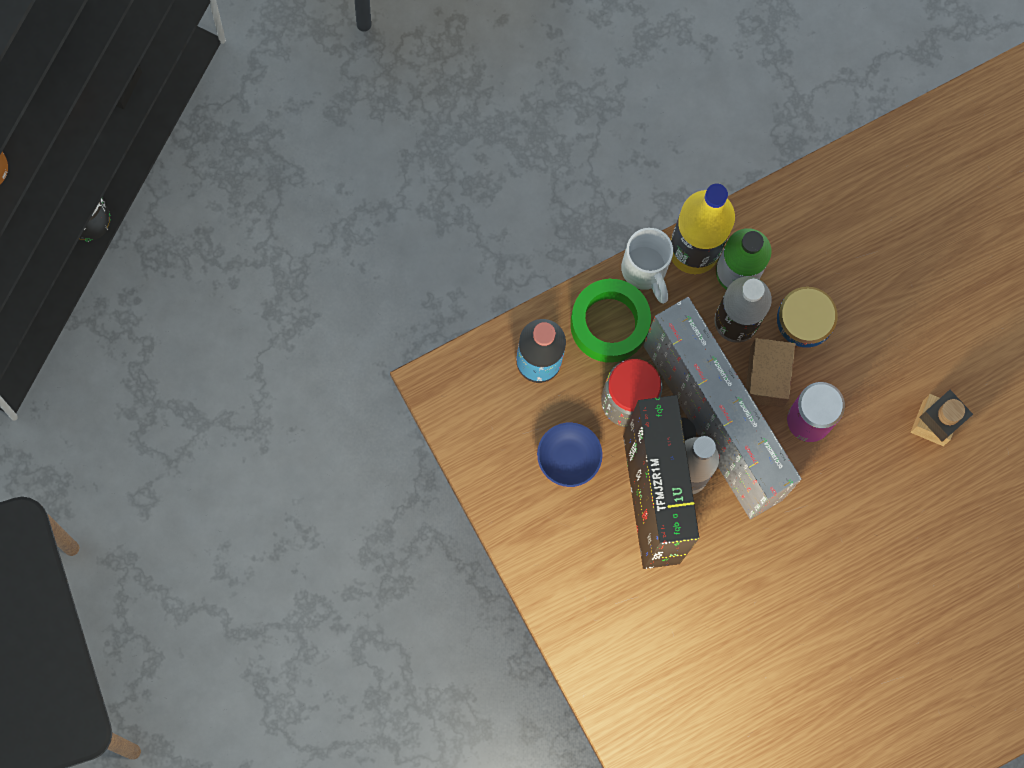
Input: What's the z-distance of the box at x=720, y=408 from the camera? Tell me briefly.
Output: Maybe 3.49 meters.
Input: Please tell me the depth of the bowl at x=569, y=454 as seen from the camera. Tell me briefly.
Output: About 3.67 meters from the camera.
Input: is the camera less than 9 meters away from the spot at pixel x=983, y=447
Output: yes
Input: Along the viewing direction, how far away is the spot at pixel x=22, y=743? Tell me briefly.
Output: Around 4.03 meters.
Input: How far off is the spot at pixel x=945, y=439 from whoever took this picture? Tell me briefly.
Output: That's 3.65 meters.
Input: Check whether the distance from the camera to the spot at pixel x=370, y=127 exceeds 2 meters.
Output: yes
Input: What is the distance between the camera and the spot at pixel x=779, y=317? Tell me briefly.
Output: Roughly 3.69 meters from the viewpoint.
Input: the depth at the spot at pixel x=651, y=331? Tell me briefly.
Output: 3.60 meters.
